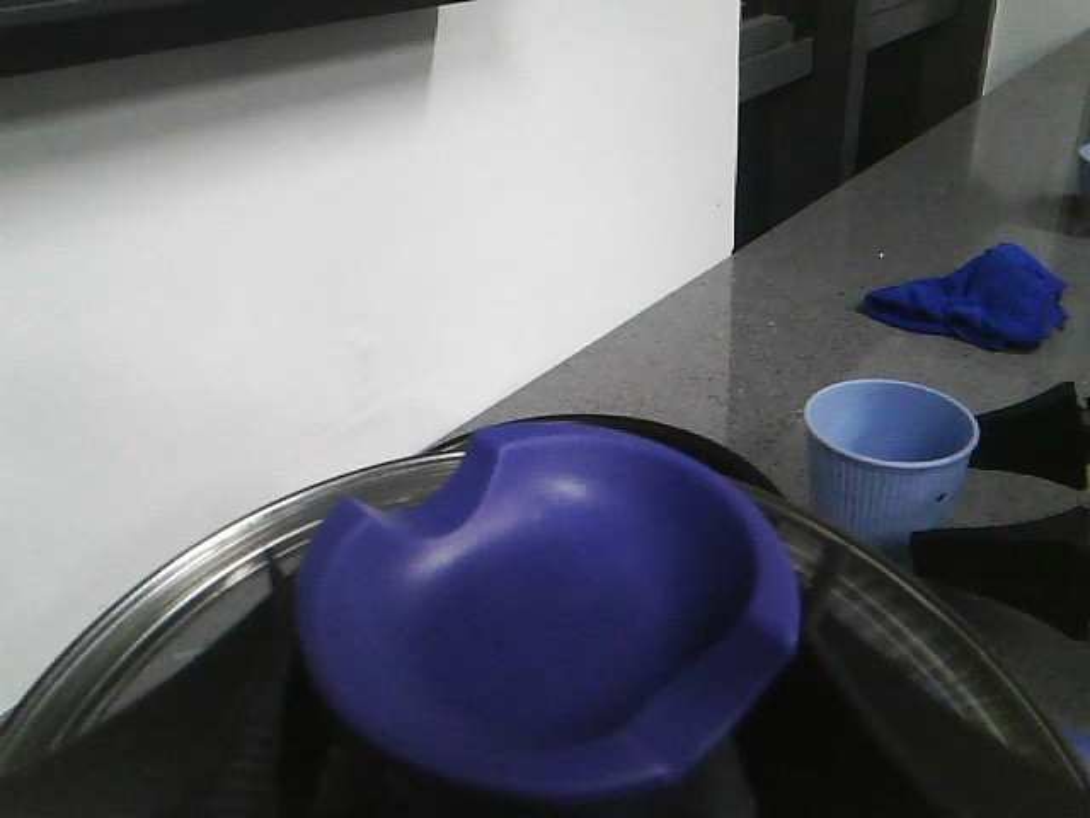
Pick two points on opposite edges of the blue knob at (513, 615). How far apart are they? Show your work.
Physical size ≈ 5.1 cm
Edge pixels: (297, 615), (801, 615)
Apparent size = 801 − 297 = 504 px
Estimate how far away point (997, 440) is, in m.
0.45
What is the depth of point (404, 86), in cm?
52.9
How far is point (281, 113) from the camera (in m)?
0.47
